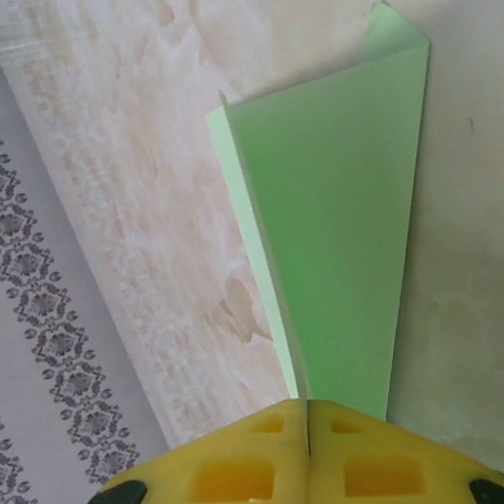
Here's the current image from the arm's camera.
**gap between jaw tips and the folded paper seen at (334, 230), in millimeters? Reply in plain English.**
The folded paper seen at (334, 230) sits 37 millimeters from the gripper's fingertips.

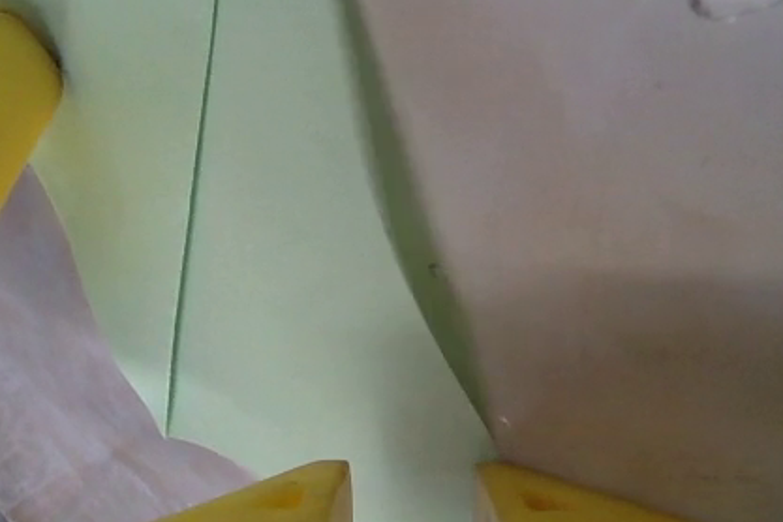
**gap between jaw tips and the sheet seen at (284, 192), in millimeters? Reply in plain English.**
The sheet seen at (284, 192) sits 42 millimeters from the gripper's fingertips.

